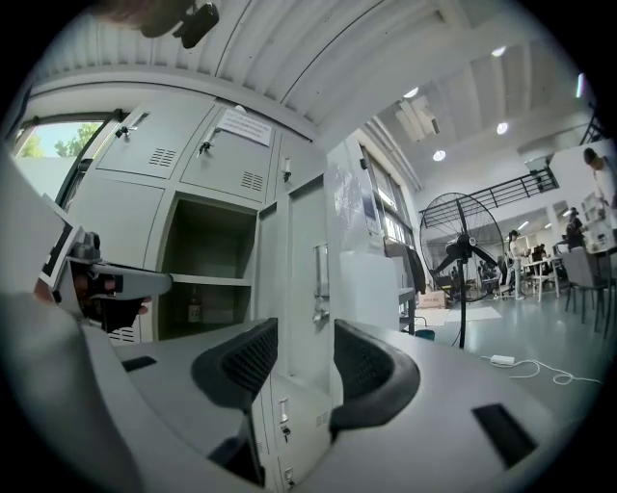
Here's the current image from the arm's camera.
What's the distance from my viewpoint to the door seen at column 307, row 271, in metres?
about 0.273m
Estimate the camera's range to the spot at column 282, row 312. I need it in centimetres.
about 28.4cm
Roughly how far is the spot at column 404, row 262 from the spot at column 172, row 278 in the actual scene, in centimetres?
about 217.7cm
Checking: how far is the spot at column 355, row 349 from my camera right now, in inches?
about 2.8in
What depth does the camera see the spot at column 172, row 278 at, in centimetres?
about 28.9cm
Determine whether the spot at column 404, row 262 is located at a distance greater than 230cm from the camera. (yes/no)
no
